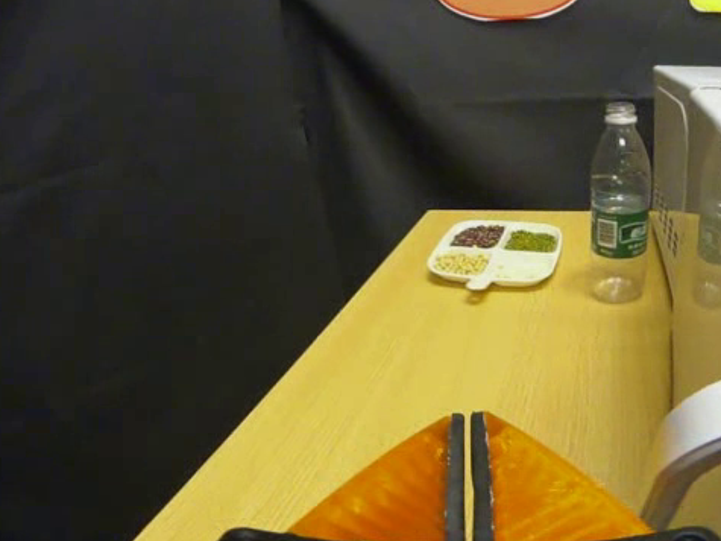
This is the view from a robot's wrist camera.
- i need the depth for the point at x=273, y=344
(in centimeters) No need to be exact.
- Its depth is about 87 centimeters.
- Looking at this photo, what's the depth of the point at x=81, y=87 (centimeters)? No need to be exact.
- The point at x=81, y=87 sits about 55 centimeters away.
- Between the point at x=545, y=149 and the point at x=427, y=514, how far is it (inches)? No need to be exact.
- They're about 29 inches apart.
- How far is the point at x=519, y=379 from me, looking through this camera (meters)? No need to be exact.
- Its depth is about 0.38 meters.
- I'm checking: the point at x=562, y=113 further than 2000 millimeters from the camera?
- Nope.
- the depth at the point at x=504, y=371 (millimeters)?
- Looks like 388 millimeters.
